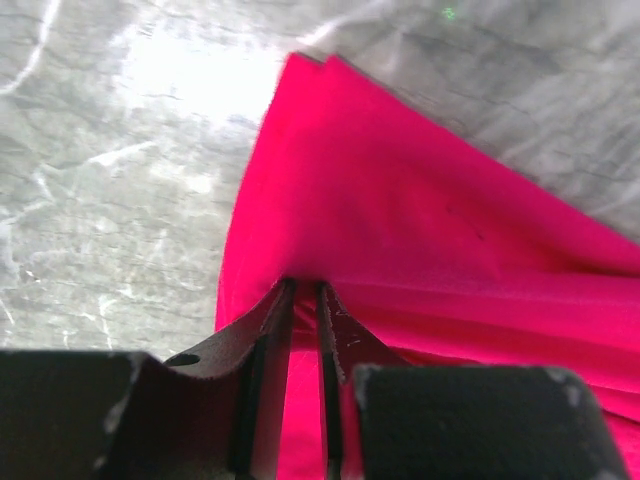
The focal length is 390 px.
How far away from the viewer does point x=136, y=447 sit in centimeters?
4 cm.
I'm wondering how far point x=409, y=296 is from point x=531, y=19. I need it in centimeters.
9 cm.
What distance is point x=58, y=135 from the camera at in centimeters?
12 cm.
Is point x=411, y=314 nearer to the camera than point x=225, y=50, or the other way round?
Point x=225, y=50.
Less than 4 cm from the camera: is that where point x=531, y=19 is?
No.
Point x=407, y=343 is how far from the camera in centimeters?
16 cm.
Measure point x=58, y=135 to point x=136, y=447, straight line. I need it in centimeters.
12 cm.
Let me know the depth of point x=409, y=296. I need it in centimeters.
15 cm.
